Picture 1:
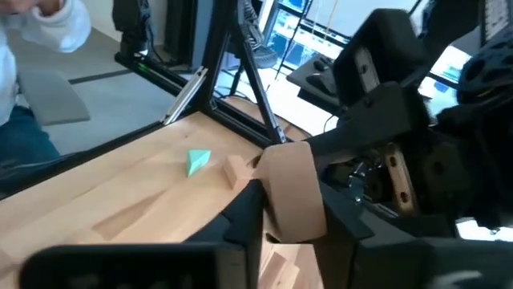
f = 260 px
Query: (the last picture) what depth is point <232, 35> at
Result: 52.2 centimetres
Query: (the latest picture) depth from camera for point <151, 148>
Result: 47.2 centimetres
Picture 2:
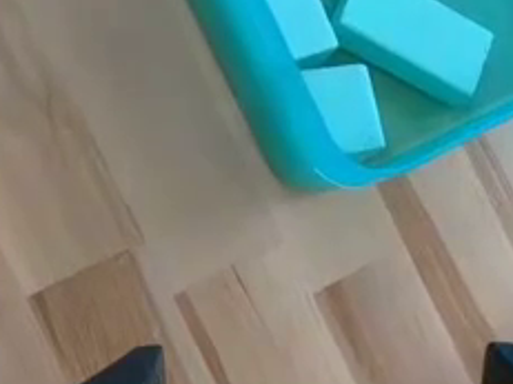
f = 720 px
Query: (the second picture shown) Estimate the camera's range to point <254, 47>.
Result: 23.1 centimetres
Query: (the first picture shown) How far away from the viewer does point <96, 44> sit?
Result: 248.6 centimetres
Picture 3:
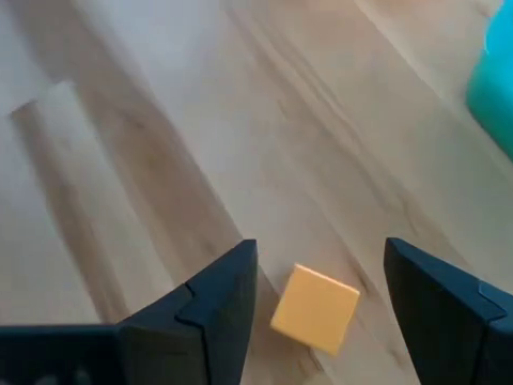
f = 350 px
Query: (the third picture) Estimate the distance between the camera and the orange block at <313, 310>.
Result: 14.5 centimetres
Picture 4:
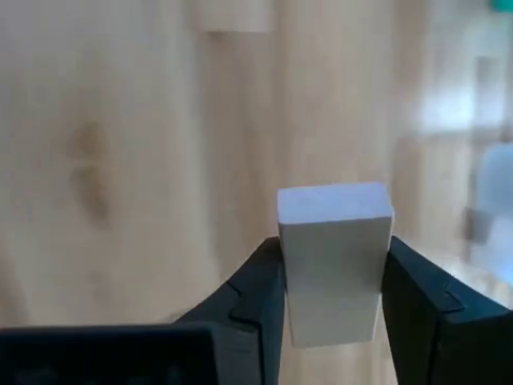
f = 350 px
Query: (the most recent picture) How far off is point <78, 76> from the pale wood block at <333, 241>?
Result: 13.1 centimetres
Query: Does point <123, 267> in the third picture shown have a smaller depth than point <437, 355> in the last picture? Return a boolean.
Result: false
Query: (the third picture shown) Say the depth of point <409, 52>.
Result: 19.3 centimetres
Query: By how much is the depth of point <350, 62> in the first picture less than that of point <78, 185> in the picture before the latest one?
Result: 3.3 centimetres
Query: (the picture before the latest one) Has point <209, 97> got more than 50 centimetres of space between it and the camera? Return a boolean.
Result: false
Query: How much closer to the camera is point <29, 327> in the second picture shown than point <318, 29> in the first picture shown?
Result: 274.2 centimetres
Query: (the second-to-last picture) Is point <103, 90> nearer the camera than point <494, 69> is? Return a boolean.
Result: false
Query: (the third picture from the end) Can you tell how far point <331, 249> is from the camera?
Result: 27.0 centimetres
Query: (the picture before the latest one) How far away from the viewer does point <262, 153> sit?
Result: 19.5 centimetres
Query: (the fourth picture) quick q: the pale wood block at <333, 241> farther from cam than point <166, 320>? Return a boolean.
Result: false
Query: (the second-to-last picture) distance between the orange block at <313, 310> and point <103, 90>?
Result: 18.2 centimetres
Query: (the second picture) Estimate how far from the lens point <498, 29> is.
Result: 31.0 centimetres
